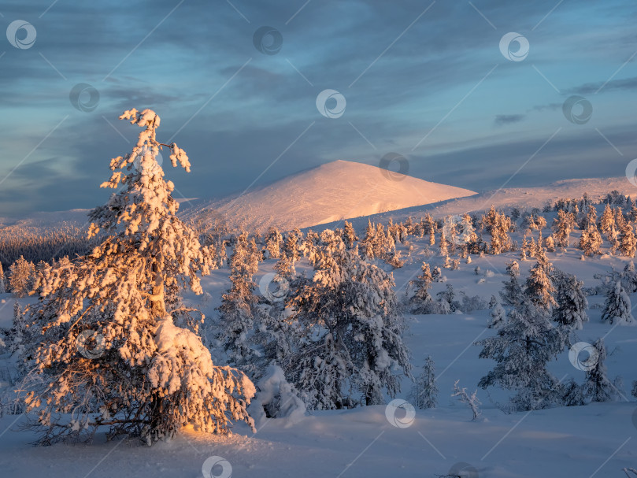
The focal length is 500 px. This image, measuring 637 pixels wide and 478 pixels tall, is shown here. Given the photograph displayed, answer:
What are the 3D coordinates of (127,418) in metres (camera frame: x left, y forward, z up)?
(3.98, 10.32, -3.74)

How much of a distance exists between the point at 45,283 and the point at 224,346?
2167 cm

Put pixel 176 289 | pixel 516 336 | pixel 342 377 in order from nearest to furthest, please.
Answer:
pixel 176 289 → pixel 342 377 → pixel 516 336

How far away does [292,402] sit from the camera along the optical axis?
11688 millimetres

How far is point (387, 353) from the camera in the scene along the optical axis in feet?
56.9

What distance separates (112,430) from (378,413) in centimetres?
585

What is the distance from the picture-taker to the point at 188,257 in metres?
9.62

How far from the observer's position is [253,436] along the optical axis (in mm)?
10282

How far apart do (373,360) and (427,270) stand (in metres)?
42.7

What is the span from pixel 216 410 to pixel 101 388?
228 centimetres

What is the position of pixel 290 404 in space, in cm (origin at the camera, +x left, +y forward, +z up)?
(65, 1165, -389)

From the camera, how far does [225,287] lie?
76386 millimetres

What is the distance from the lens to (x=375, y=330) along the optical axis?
1726 centimetres

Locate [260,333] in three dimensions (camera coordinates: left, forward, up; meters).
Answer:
(3.03, 25.81, -4.92)

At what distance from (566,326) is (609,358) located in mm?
9950

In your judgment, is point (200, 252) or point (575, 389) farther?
point (575, 389)

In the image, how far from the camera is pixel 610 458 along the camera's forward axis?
26.6 ft

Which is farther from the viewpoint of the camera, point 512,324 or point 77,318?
point 512,324

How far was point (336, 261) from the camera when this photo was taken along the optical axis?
17906 mm

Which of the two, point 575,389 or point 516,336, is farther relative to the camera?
point 516,336

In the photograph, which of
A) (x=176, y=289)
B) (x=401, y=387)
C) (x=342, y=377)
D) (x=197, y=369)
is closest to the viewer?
(x=197, y=369)

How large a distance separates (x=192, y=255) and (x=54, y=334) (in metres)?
3.28

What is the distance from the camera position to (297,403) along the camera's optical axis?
38.1 ft
